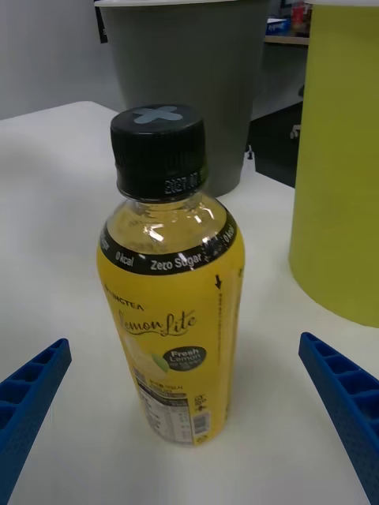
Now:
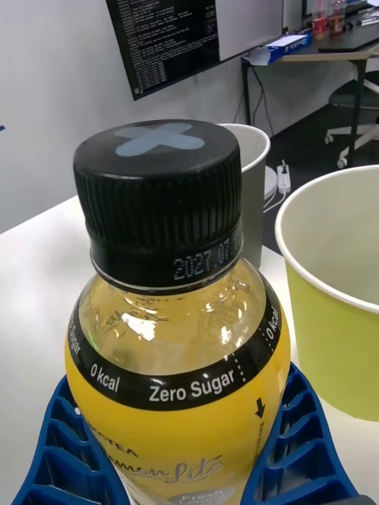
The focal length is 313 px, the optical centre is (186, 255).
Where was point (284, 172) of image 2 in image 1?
[250, 158]
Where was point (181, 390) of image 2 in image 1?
moved
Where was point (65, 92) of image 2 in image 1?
[21, 21]
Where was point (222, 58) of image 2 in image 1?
hidden
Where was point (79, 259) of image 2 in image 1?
[14, 168]
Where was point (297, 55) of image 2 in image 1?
[276, 36]
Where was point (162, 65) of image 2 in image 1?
hidden
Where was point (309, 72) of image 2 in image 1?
[280, 68]
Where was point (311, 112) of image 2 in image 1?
[278, 109]
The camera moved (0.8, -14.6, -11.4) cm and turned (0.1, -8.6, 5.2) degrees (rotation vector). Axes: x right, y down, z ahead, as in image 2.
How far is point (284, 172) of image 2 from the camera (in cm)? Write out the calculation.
Match in image 1: (250, 158)
Lens distortion: small
Corrected for the turn = (250, 158) rotated by (-0.1, 8.6, -5.2) degrees = (291, 147)
Parallax in y = 147 - 172 = -25 px
Pixels from centre = 147 - 255 = -108 px
Depth = (focal length * move down - pixels from centre * move ahead) / parallax = (313 * (-14.6) - (-108) * (-11.4)) / (-25) = (-4569.8 - 1231.2) / (-25) = -5801 / (-25) = 232.0 cm
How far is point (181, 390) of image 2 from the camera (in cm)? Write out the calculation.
Match in image 1: it moved, so can't triangulate
Estimated depth ~ 8.0 cm
